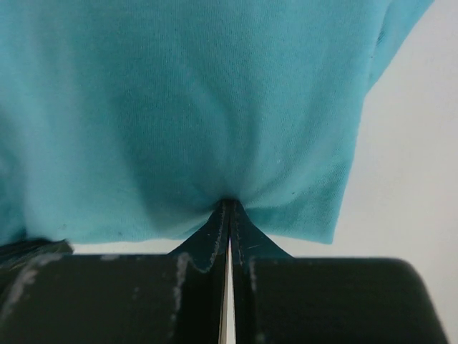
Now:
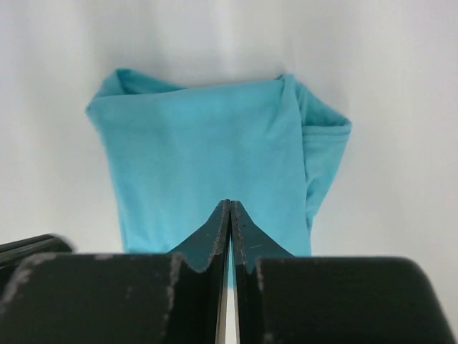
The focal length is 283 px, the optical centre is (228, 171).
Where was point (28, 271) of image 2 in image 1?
on the gripper
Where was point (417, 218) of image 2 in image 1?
out of view
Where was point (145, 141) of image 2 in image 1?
out of view
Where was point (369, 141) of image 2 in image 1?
out of view
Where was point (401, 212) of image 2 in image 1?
out of view
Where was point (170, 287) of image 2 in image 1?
on the gripper
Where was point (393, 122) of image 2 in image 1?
out of view
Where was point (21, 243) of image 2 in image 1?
moved
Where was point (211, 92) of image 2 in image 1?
out of view
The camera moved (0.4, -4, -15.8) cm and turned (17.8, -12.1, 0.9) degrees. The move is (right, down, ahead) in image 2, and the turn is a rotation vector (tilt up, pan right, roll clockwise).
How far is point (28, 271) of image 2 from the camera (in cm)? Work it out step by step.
Same point in image 1: it moves with the camera, so can't triangulate
Depth by eye ≈ 3.5 cm
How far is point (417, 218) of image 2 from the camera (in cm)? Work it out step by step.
Same point in image 1: out of view, so can't triangulate
Depth by eye ≈ 26.5 cm
